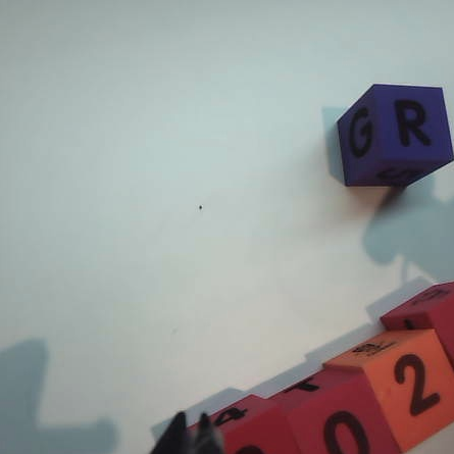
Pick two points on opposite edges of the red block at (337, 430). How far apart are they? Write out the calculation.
True size ≈ 4.9 cm
Edges: (300, 449), (380, 409)
Size in the image = √((380 - 300)² + (449 - 409)²) = 89 px
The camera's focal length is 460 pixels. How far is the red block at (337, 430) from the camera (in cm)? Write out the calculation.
Distance = focal length × true size / size in the image = 460 × 4.9 / 89 = 25.3 cm
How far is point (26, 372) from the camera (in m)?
0.254
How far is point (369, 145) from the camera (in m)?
0.296
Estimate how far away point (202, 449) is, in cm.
8.3
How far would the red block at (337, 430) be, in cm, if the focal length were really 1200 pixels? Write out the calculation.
Distance = focal length × true size / size in the image = 1200 × 4.9 / 89 = 66.1 cm
